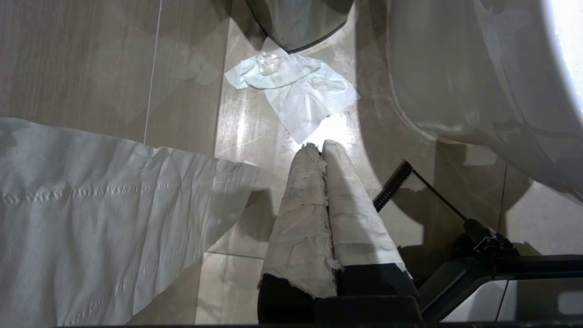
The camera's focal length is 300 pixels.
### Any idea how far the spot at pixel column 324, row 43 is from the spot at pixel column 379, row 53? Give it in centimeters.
That's roughly 11.2 centimeters.

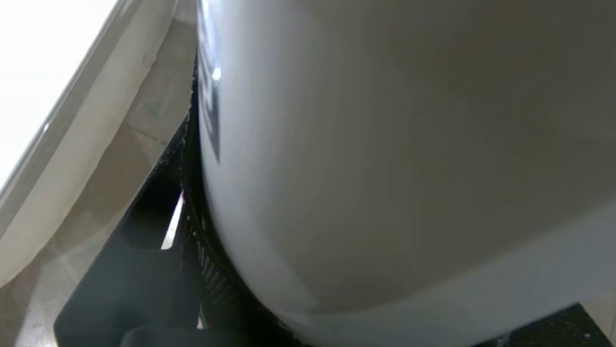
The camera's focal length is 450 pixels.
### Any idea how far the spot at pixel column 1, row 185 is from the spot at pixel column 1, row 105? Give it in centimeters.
That's roughly 4.8 centimeters.

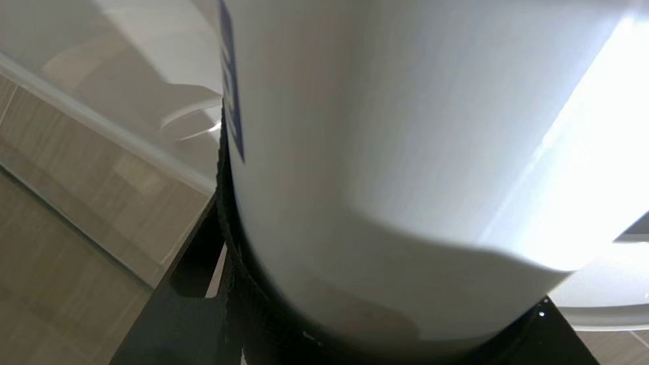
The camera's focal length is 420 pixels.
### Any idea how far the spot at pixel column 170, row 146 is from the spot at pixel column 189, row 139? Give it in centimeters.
That's roughly 1.2 centimeters.

